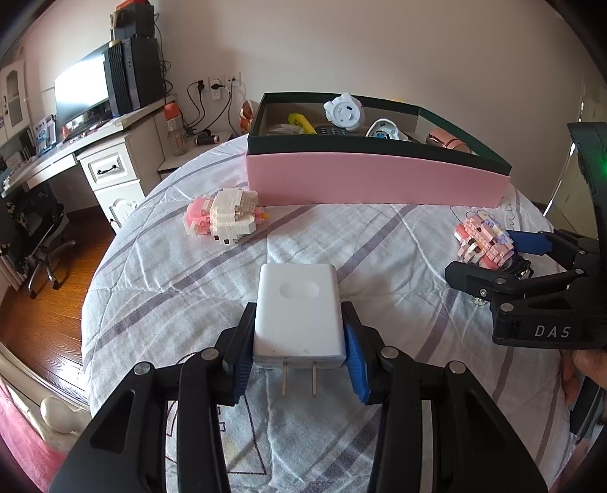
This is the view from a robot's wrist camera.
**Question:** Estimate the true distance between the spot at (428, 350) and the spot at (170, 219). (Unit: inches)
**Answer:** 8 in

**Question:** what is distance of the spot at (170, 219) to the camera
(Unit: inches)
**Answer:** 7 in

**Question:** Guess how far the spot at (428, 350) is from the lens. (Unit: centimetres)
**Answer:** 10 cm

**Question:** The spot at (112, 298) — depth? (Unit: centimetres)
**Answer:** 12 cm

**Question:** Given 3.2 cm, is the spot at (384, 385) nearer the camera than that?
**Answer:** No

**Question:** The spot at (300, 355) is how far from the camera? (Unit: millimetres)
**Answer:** 85 mm

